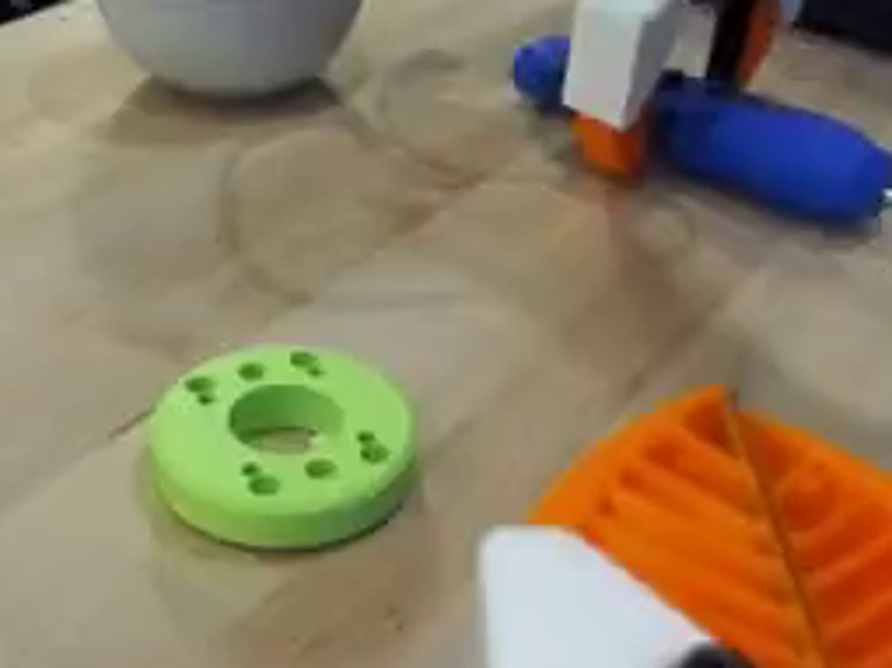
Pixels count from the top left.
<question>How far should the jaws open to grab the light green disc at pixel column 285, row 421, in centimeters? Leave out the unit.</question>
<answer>8.5</answer>
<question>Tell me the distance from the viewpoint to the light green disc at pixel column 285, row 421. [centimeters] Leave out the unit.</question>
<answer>44.3</answer>
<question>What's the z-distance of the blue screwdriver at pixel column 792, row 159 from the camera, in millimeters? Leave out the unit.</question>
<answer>577</answer>
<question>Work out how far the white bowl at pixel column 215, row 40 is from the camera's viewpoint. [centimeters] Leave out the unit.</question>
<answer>61.4</answer>
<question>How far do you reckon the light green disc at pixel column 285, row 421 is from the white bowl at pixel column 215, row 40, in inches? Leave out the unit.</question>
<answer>10.0</answer>
